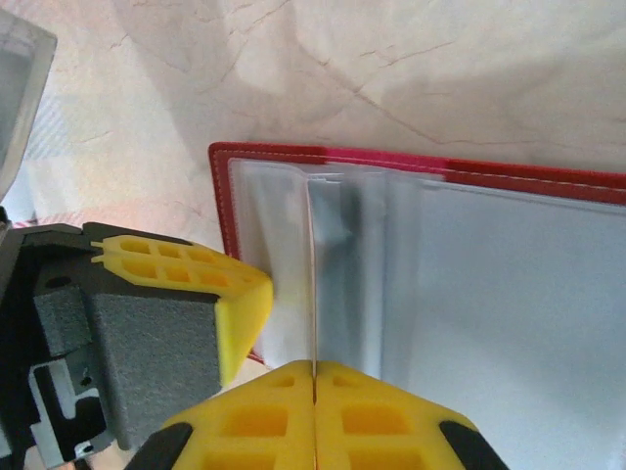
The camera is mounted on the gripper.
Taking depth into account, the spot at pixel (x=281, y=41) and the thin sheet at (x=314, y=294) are 8.9 centimetres apart.
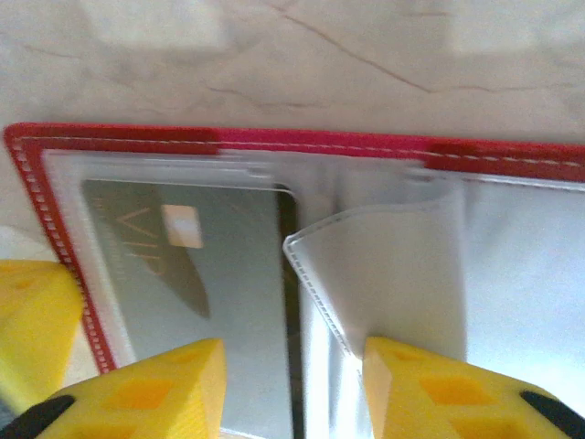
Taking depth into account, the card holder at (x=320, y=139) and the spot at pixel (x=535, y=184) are 4.0 centimetres apart.
